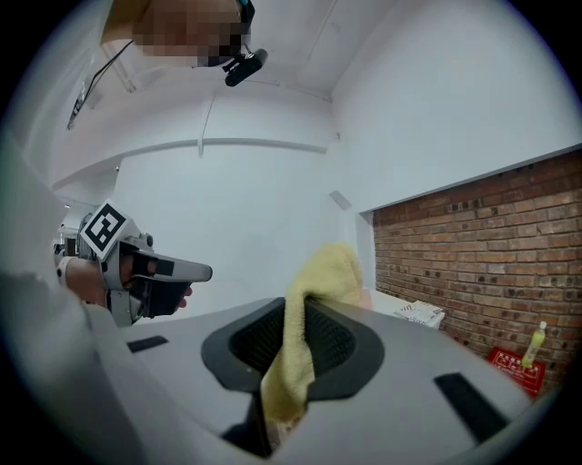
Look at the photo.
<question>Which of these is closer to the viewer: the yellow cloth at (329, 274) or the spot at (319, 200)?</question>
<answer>The yellow cloth at (329, 274)</answer>
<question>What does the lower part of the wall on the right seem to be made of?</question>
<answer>It seems to be made of reddish-brown bricks.</answer>
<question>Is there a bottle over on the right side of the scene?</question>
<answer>Yes, there is.</answer>
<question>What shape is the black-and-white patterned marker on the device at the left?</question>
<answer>Square</answer>
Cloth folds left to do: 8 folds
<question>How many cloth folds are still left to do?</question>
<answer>8 folds</answer>
